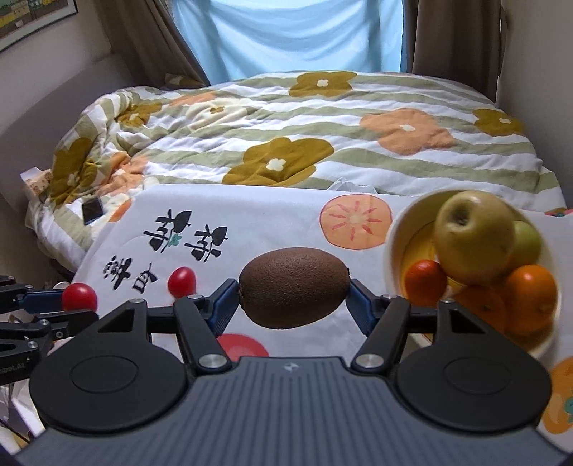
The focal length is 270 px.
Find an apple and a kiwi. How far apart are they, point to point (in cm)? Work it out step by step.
Apple: pixel (474, 233), depth ~ 15.2 cm
Kiwi: pixel (291, 287), depth ~ 12.1 cm
Difference across the image ~ 12.9 cm
Depth difference = 15.2 - 12.1 = 3.1 cm
Straight-line distance = sqrt(difference across the image**2 + depth difference**2) = sqrt(12.9**2 + 3.1**2) = 13.3 cm
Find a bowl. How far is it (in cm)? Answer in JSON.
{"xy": [408, 243], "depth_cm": 25.0}
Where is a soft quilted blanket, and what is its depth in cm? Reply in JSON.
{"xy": [408, 134], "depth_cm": 70.4}
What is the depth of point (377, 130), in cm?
73.2
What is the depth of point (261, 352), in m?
0.211
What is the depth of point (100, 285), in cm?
28.0
